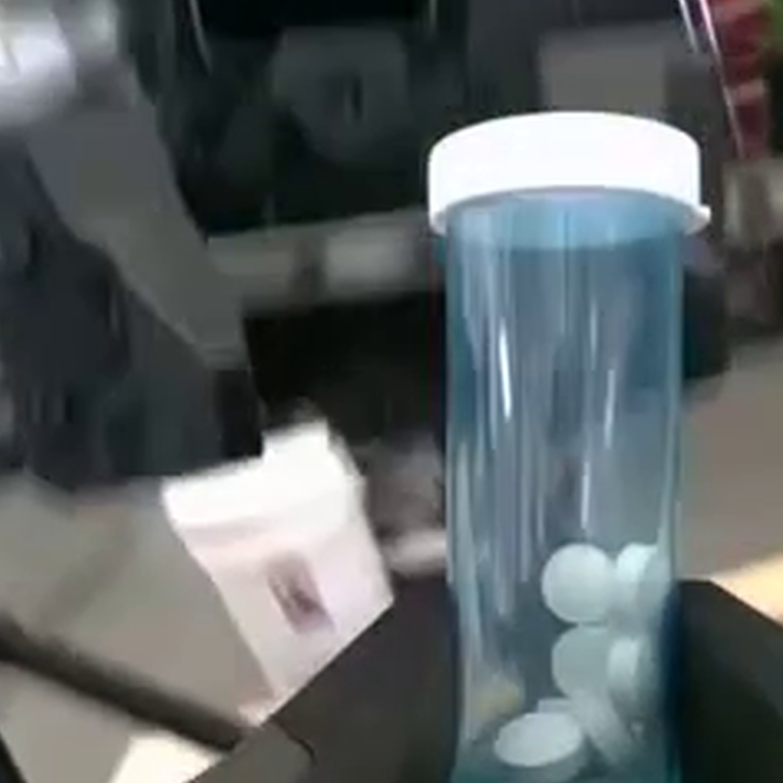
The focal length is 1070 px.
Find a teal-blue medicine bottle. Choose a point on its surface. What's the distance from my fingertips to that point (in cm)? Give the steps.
Where the fingertips would meet: at (554, 623), depth: about 10.9 cm
Teal-blue medicine bottle: at (563, 507), depth: about 9.8 cm
Ahead = object depth - fingertip depth = 9.8 - 10.9 = -1.1 cm
Right of the fingertips: about 0.0 cm
Down from the fingertips: about -1.3 cm
Straight-line distance = sqrt(ahead^2 + right^2 + down^2) = sqrt((-1.1)^2 + 0.0^2 + (-1.3)^2) = 1.7 cm
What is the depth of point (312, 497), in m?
2.454
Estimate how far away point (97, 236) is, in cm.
14.3
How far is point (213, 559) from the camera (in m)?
2.514
